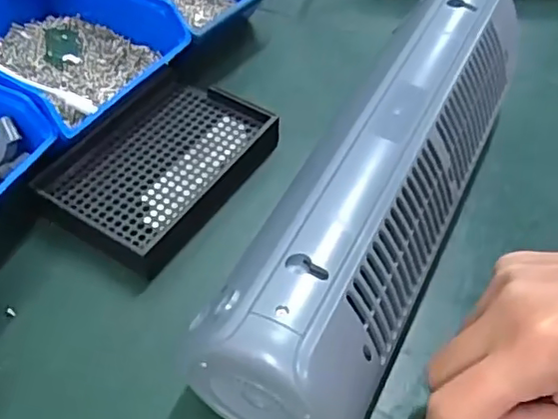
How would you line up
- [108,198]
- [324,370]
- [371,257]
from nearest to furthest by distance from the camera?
[324,370] < [371,257] < [108,198]

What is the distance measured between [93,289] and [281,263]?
135 mm

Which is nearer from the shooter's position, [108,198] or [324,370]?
[324,370]

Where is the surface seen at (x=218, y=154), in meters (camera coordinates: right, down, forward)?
(-0.039, -0.033, 0.380)

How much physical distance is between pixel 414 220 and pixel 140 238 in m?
0.150

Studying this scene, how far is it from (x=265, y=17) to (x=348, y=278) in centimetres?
32.8

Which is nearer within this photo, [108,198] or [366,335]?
[366,335]

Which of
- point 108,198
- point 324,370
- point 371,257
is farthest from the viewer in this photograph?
point 108,198

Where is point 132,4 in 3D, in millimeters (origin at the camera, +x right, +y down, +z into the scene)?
(-98, -134, 406)

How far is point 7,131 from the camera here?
334mm

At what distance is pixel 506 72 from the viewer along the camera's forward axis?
1.318 feet

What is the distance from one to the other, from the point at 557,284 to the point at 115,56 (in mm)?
319

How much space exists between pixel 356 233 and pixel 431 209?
6.4cm

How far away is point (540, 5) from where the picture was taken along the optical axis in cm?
54.8

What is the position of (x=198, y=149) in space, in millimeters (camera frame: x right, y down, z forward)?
(-52, -37, 382)

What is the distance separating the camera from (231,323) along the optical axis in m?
0.229

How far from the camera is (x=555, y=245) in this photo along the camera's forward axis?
37.6 centimetres

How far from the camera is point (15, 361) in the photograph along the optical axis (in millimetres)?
296

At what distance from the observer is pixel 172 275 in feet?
1.098

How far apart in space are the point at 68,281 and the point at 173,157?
101 mm

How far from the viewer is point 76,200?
350mm

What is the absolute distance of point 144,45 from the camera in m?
0.423
